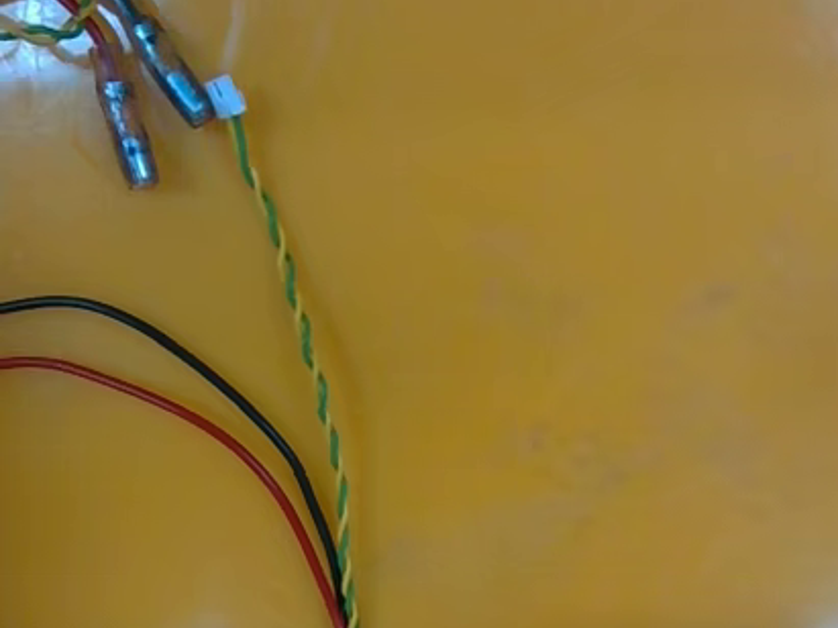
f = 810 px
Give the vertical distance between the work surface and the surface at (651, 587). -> 0.000 m.
